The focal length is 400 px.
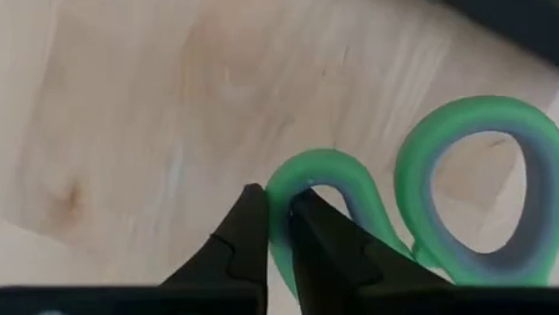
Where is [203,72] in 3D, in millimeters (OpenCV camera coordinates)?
(-29, -32, 150)

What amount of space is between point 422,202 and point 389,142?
6.8 cm

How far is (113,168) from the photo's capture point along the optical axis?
0.512 feet

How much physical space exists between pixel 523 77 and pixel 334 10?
79 millimetres

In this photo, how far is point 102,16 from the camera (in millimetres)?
141

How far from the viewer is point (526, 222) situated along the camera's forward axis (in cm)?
10.8

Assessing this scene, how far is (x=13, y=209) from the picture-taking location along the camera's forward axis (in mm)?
156

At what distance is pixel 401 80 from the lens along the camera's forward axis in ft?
0.52

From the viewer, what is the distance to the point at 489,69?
0.533ft

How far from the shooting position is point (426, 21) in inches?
6.09

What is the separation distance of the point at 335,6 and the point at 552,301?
0.13 meters

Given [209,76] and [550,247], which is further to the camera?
[209,76]

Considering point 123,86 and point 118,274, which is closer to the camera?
point 123,86

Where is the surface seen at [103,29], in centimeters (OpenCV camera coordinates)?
(-6.5, -4.8, 14.2)

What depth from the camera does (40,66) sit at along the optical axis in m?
0.14

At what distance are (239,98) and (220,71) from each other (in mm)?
13
